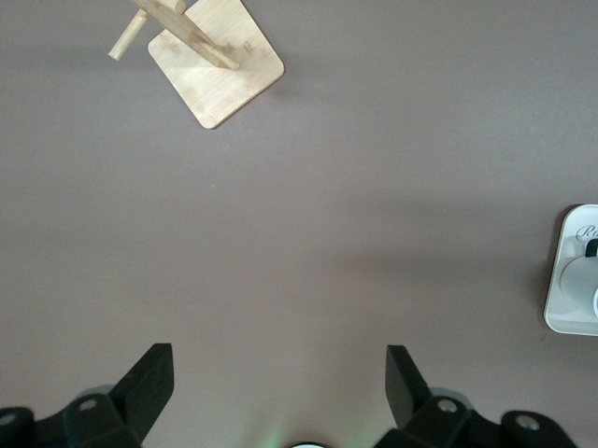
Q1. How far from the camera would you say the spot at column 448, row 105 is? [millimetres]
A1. Around 560 mm.

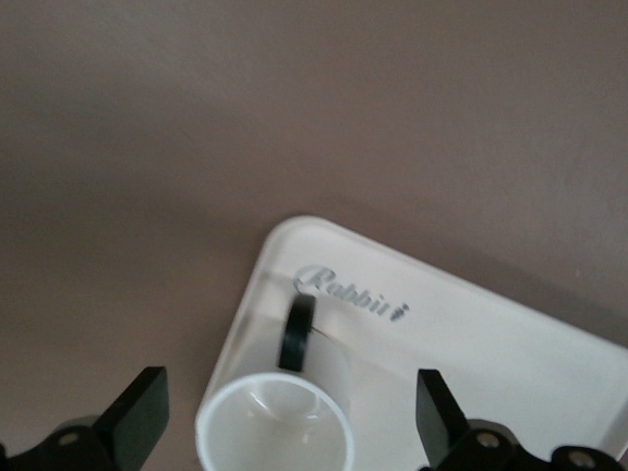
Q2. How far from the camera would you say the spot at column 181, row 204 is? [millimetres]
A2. Around 322 mm.

